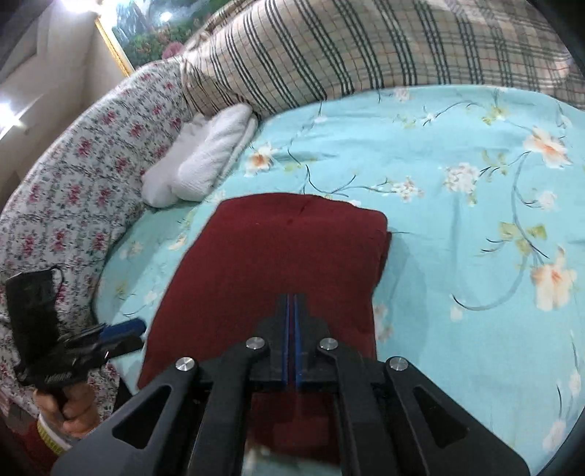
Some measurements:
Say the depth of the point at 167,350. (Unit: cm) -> 15.0 centimeters
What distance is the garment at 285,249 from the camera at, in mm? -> 190 millimeters
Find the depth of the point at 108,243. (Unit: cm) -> 45.9 centimeters
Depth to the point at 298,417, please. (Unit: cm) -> 9.9 centimeters
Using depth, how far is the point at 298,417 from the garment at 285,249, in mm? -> 131 millimeters
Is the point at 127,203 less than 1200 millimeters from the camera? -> Yes
